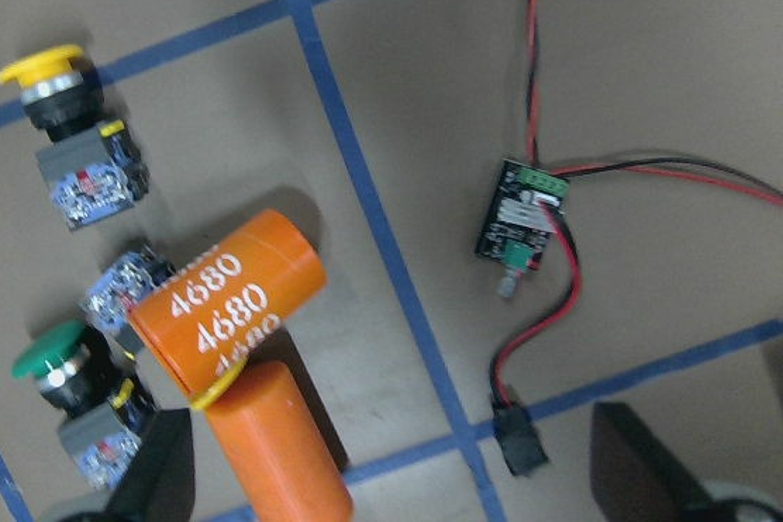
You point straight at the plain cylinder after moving thirty-nine millimetres left and eighty-five millimetres down.
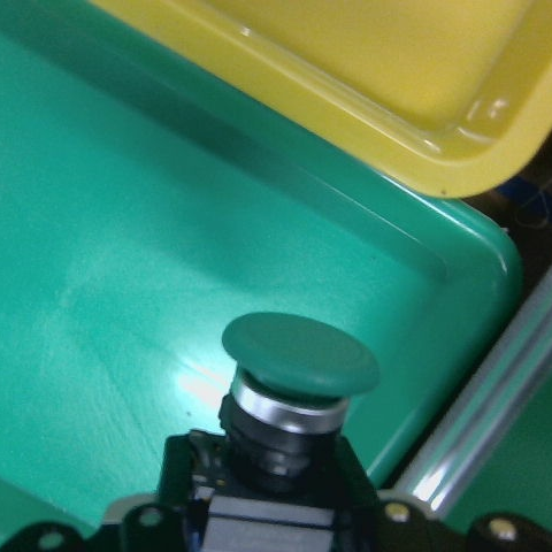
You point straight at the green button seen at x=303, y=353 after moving eleven millimetres right and thirty-nine millimetres up.
